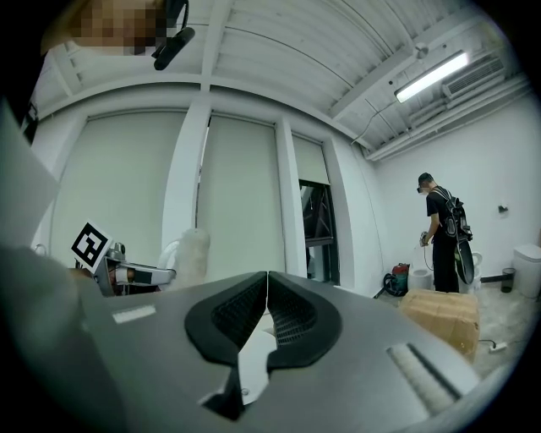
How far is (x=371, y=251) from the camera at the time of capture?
5.168 feet

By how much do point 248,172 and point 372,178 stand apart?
237.3cm

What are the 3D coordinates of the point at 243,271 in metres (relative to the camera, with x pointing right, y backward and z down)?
(-0.234, -1.027, 0.509)

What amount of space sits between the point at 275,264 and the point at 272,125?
165.2 cm

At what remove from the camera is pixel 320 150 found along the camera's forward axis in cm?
183.7

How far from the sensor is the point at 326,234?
1733 millimetres

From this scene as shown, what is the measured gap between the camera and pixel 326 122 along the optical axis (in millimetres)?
1549

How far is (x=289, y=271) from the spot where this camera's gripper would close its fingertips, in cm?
115.7

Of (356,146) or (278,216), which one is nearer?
(278,216)

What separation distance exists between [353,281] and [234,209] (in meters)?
1.642

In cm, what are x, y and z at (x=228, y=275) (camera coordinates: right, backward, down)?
(-34.9, -97.9, 52.4)

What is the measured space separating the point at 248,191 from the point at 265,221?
0.331 m

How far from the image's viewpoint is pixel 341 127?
1613 mm

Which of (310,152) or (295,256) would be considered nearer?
(295,256)

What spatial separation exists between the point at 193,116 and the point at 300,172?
4.362ft

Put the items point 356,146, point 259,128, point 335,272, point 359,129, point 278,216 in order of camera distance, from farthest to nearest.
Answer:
point 356,146
point 359,129
point 335,272
point 259,128
point 278,216

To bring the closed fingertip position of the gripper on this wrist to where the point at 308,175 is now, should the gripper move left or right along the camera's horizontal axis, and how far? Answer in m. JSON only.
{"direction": "right", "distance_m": 0.513}

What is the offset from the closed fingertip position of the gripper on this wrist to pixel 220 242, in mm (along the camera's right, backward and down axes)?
(-411, -902, 193)

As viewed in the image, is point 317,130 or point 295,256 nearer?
point 295,256

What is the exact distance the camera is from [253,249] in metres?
1.099

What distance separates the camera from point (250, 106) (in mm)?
1230

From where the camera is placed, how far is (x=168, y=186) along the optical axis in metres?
0.774

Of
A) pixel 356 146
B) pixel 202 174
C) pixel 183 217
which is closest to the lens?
pixel 183 217

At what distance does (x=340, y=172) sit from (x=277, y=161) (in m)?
0.904

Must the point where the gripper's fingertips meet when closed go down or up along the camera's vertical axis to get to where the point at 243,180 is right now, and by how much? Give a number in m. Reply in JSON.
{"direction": "up", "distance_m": 0.365}

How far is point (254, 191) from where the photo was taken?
1217 mm

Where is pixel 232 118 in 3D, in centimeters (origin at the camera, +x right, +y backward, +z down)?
(-44.5, -128.7, -112.3)
